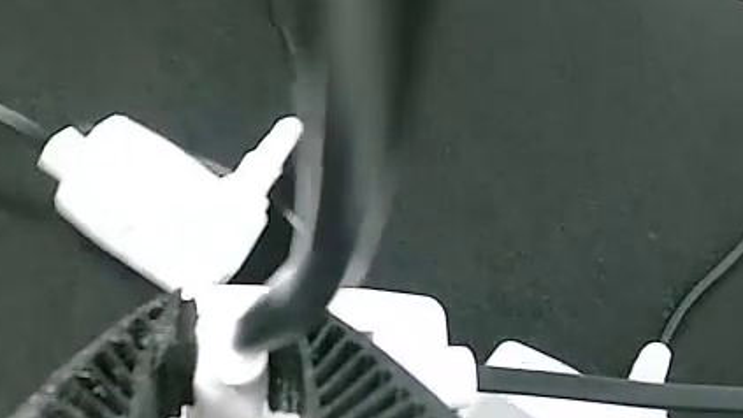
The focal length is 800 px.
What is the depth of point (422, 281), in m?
0.232
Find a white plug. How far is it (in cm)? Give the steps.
Pixel: (185, 223)
Endpoints: (54, 201), (267, 204)
Span in the image = √((267 − 54)² + (204 − 201)²) = 213 px
Real span ≈ 5.5 cm
Distance from the camera = focal length × real span ÷ span in the image = 800 × 5.5 ÷ 213 = 20.7 cm
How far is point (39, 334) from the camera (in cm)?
20.2
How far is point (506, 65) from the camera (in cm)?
28.5
